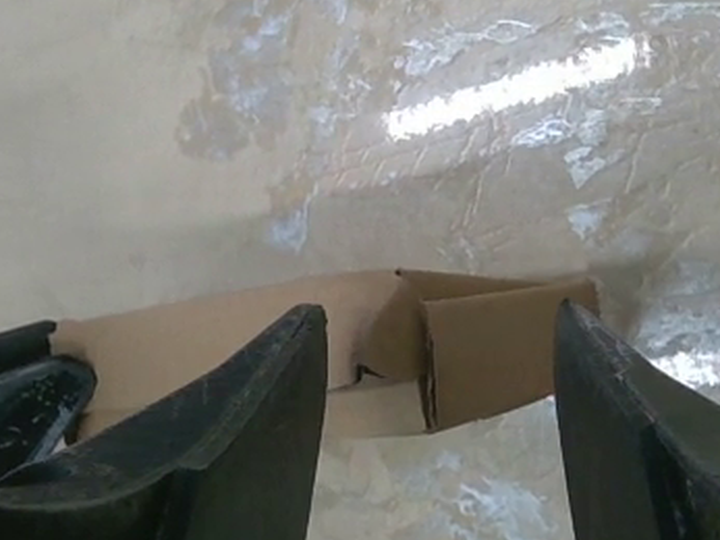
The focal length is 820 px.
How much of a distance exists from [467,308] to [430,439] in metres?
0.110

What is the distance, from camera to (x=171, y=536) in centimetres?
6.9

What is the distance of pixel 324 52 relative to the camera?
26.8 centimetres

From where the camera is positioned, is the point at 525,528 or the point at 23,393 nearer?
the point at 23,393

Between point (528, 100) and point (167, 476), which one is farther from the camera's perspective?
point (528, 100)

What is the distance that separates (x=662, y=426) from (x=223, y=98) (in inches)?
9.57

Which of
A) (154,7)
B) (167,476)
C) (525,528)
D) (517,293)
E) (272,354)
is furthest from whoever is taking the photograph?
(154,7)

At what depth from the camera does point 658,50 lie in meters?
0.201

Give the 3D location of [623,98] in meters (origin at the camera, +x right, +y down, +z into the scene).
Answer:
(0.070, -0.045, 0.208)

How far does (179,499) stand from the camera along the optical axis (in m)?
0.072

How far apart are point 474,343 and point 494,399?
1.4 centimetres

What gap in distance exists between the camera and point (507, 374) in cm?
17.6

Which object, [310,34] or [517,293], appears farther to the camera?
[310,34]

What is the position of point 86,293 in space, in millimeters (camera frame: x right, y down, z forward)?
(-119, 10, 372)

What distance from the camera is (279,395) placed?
10.9 centimetres

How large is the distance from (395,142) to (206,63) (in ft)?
0.294

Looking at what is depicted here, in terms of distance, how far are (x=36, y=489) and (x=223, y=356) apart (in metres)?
0.125

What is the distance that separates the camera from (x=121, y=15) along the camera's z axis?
32.9 cm

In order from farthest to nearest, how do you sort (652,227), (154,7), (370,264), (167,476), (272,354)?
(154,7) → (370,264) → (652,227) → (272,354) → (167,476)

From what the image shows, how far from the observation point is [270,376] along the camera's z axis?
10.8 cm

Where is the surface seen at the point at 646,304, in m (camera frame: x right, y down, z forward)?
(0.077, 0.009, 0.214)

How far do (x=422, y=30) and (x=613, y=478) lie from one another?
0.178m

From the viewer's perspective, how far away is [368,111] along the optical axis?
0.261 metres
